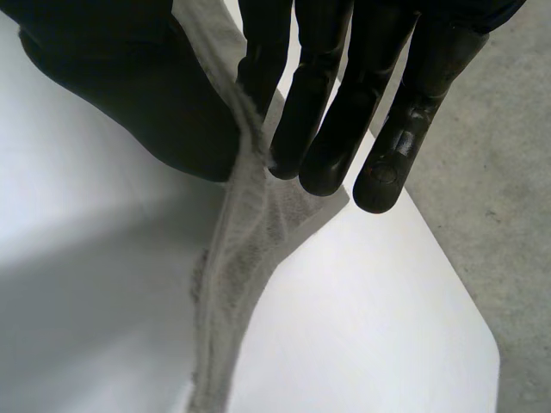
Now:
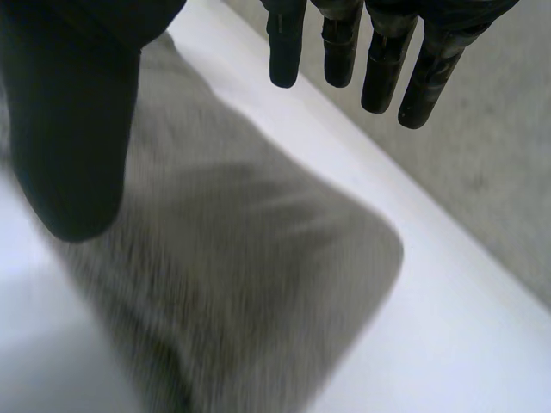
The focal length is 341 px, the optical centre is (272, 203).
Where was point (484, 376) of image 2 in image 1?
[340, 276]
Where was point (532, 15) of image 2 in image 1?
out of view
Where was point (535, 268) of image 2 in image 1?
[438, 210]
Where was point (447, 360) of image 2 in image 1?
[312, 262]
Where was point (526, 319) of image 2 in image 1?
[410, 247]
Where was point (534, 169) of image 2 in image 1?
[460, 126]
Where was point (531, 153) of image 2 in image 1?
[462, 111]
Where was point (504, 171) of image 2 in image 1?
[437, 123]
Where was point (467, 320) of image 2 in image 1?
[348, 239]
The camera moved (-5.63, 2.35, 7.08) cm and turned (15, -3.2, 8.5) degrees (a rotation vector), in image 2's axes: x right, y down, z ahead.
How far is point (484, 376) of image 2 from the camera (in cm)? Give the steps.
In image 1: (340, 276)
Lens distortion: small
Without the rotation = (340, 276) rotated by (-15, 3.2, -8.5) degrees = (386, 365)
Parallax in x = 386 − 484 = -98 px
Pixels from centre = 386 − 272 = 114 px
Depth = (focal length × move right − pixels from centre × move ahead) ÷ parallax = (341 × (-5.63) − 114 × 7.08) ÷ (-98) = (-1919.83 − 807.12) ÷ (-98) = -2726.95 ÷ (-98) = 27.8 cm
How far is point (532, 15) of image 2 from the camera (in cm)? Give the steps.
In image 1: out of view, so can't triangulate
Depth by eye ≈ 50.6 cm
